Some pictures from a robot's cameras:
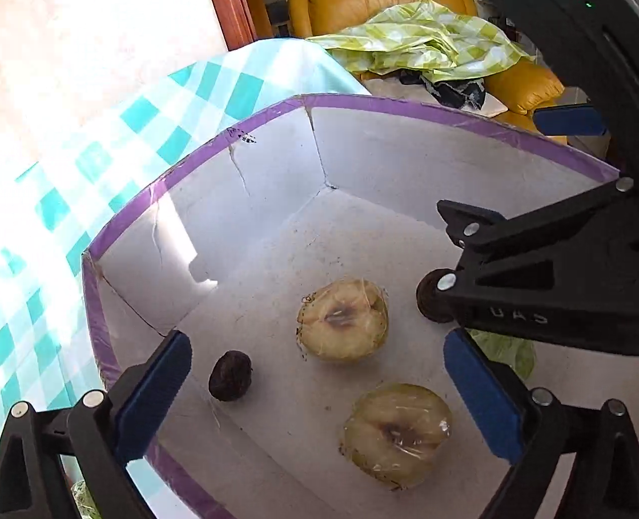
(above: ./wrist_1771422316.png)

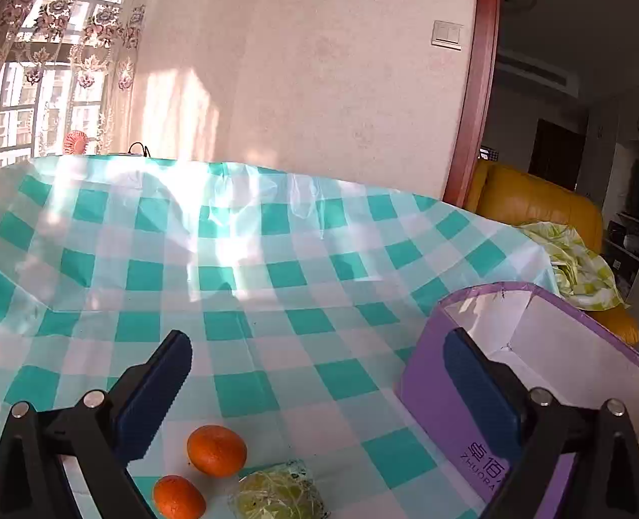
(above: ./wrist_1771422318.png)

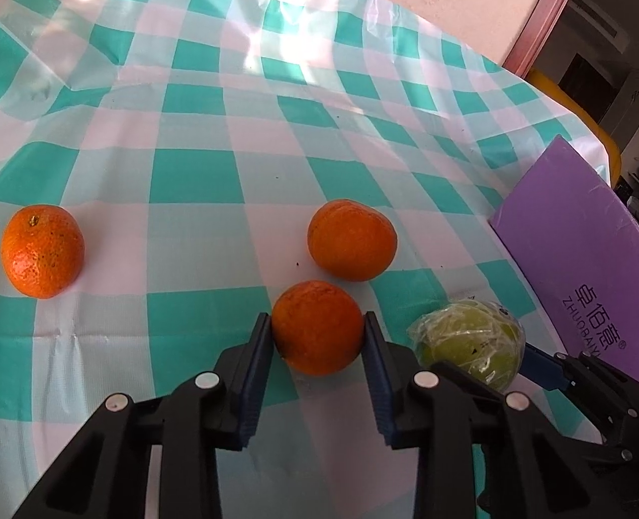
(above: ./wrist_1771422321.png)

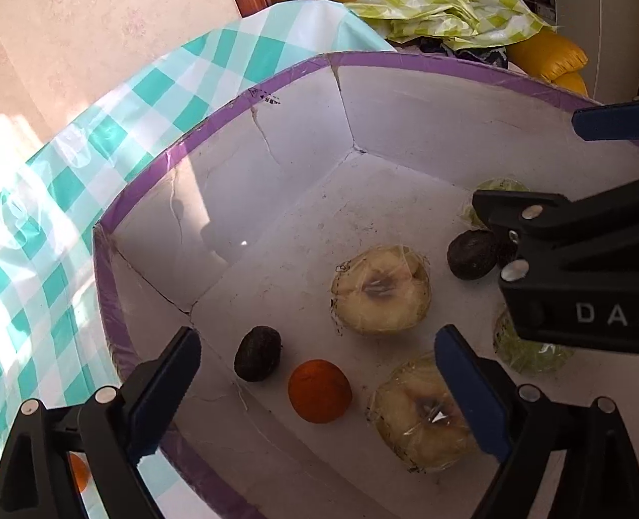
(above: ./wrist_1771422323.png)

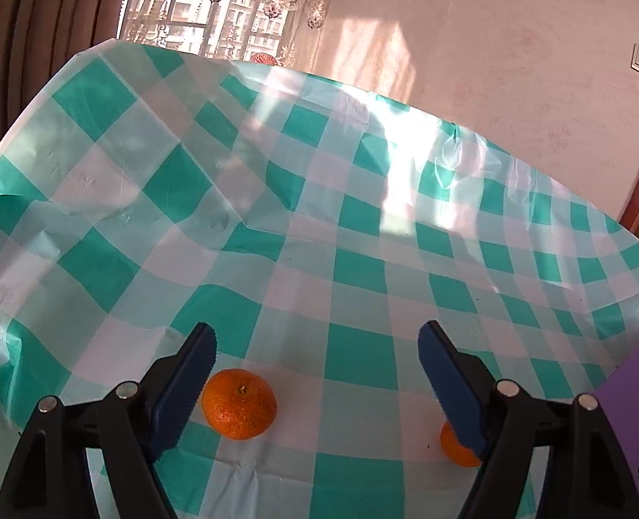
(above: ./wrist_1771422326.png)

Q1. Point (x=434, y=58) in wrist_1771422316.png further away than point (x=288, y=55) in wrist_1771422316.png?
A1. Yes

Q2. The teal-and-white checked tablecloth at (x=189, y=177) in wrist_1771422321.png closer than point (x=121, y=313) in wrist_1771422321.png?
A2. No

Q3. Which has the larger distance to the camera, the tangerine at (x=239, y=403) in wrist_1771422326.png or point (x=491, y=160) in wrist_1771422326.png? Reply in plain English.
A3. Of the two, the tangerine at (x=239, y=403) in wrist_1771422326.png and point (x=491, y=160) in wrist_1771422326.png, the farther is point (x=491, y=160) in wrist_1771422326.png.

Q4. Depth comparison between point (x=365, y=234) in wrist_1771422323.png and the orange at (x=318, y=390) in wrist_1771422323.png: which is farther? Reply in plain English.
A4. Between point (x=365, y=234) in wrist_1771422323.png and the orange at (x=318, y=390) in wrist_1771422323.png, the more distant from the lens is point (x=365, y=234) in wrist_1771422323.png.

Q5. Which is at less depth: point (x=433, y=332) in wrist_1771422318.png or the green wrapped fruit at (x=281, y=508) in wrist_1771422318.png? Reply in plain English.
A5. Weighing point (x=433, y=332) in wrist_1771422318.png against the green wrapped fruit at (x=281, y=508) in wrist_1771422318.png for camera distance, the nearer is the green wrapped fruit at (x=281, y=508) in wrist_1771422318.png.

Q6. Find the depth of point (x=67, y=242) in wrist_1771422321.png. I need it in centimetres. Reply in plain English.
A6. The camera depth at point (x=67, y=242) in wrist_1771422321.png is 9.1 centimetres.

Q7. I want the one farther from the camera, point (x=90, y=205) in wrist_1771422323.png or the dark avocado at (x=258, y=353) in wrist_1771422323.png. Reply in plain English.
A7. Of point (x=90, y=205) in wrist_1771422323.png and the dark avocado at (x=258, y=353) in wrist_1771422323.png, the one farther from the camera is point (x=90, y=205) in wrist_1771422323.png.

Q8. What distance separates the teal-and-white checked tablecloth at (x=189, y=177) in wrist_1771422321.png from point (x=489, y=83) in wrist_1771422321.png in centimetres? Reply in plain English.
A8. The real-world distance between the teal-and-white checked tablecloth at (x=189, y=177) in wrist_1771422321.png and point (x=489, y=83) in wrist_1771422321.png is approximately 58.0 centimetres.

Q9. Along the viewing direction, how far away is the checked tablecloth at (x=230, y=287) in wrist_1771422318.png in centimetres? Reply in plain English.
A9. The estimated depth of the checked tablecloth at (x=230, y=287) in wrist_1771422318.png from the camera is 45.5 centimetres.

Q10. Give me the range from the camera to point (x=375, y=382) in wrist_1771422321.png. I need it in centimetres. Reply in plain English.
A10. The camera is separated from point (x=375, y=382) in wrist_1771422321.png by 8.9 centimetres.

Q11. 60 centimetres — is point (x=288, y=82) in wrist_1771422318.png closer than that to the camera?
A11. No

